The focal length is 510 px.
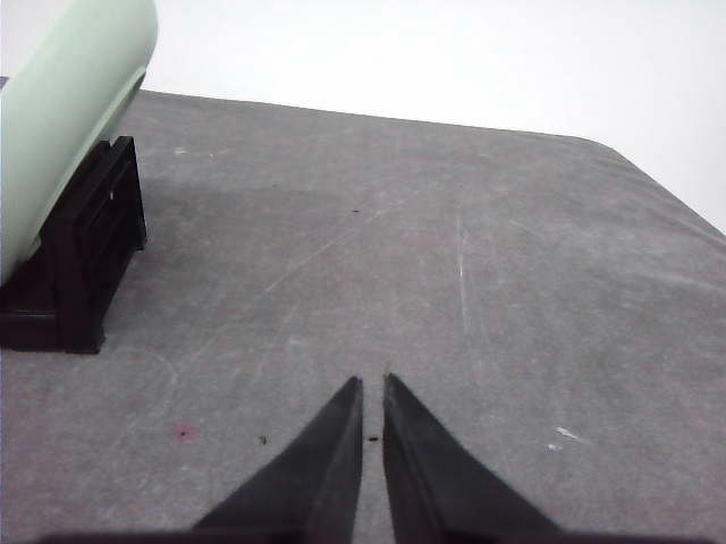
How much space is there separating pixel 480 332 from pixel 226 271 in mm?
176

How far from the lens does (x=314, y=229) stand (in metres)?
0.417

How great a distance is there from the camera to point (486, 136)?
69.6 cm

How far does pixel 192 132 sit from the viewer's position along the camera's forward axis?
55.7 centimetres

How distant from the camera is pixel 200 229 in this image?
1.283ft

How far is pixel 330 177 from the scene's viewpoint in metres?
0.507

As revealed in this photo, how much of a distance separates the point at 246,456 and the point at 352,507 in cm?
15.1

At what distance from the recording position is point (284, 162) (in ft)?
1.712

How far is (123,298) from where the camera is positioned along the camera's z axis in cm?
31.3

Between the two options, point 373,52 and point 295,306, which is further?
point 373,52

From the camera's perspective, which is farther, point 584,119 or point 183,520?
point 584,119

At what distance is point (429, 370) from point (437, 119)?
48.1 centimetres

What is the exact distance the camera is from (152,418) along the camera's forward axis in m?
0.244

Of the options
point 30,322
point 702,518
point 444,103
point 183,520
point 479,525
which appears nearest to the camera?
point 479,525

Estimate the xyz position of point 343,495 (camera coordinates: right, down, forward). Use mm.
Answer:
(-5, 37, 85)

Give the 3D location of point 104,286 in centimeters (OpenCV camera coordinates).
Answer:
(-15.4, 0.9, 29.6)

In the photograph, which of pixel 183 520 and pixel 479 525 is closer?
pixel 479 525

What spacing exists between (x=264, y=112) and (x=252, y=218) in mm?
277

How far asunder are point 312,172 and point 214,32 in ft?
0.839

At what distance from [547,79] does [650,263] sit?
0.332 m

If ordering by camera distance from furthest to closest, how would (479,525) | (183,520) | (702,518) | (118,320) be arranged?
(118,320) > (702,518) > (183,520) > (479,525)

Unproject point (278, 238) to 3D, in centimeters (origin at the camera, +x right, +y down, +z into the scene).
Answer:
(-7.3, -2.5, 39.7)

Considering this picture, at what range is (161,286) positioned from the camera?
1.079 ft
